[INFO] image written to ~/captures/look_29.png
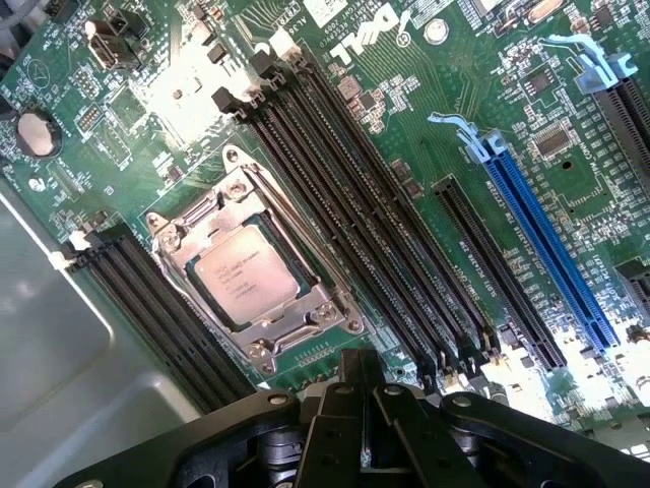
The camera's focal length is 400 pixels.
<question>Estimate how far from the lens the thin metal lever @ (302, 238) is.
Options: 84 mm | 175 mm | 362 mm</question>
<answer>175 mm</answer>
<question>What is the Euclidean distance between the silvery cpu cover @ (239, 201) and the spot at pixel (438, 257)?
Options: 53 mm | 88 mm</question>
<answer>88 mm</answer>
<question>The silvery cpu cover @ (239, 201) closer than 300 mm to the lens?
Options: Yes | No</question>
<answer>Yes</answer>
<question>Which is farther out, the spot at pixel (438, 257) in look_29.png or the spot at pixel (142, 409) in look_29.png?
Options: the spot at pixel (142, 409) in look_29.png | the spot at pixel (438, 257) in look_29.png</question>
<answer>the spot at pixel (142, 409) in look_29.png</answer>
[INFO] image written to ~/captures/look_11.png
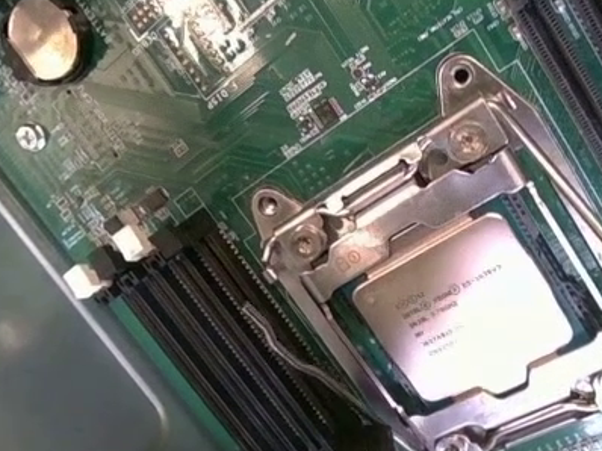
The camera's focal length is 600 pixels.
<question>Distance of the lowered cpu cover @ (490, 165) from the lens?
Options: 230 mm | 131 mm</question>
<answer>131 mm</answer>
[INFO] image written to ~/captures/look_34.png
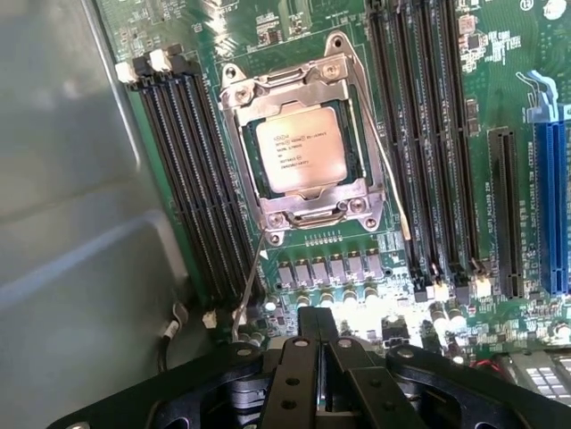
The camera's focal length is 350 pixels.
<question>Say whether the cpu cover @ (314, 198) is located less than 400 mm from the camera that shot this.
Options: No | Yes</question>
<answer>Yes</answer>
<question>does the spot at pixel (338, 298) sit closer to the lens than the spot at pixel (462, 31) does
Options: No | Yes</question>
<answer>No</answer>
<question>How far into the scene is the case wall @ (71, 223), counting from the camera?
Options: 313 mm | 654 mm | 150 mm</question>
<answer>150 mm</answer>
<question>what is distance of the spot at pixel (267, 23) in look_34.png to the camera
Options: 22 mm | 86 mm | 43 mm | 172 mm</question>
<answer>172 mm</answer>
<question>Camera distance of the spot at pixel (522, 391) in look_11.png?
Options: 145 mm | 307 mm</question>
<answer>145 mm</answer>
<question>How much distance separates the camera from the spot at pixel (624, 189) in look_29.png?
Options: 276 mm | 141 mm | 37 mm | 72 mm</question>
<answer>141 mm</answer>
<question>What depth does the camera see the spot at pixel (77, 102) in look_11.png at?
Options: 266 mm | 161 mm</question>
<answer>161 mm</answer>
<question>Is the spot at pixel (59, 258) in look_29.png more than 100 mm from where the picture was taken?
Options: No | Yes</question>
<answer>Yes</answer>
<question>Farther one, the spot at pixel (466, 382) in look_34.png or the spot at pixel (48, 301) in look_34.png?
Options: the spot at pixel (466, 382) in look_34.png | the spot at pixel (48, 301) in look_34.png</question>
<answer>the spot at pixel (48, 301) in look_34.png</answer>
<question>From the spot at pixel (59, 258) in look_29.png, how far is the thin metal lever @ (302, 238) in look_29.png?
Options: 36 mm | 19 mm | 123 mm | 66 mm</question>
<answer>123 mm</answer>
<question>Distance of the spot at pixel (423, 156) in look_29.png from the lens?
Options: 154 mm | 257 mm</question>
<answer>154 mm</answer>
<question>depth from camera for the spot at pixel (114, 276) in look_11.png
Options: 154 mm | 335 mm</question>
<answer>154 mm</answer>
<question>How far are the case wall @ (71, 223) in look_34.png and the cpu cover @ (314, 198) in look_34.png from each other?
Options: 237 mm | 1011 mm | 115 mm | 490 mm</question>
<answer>115 mm</answer>
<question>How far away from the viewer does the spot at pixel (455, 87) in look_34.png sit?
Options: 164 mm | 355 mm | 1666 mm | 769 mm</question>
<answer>164 mm</answer>
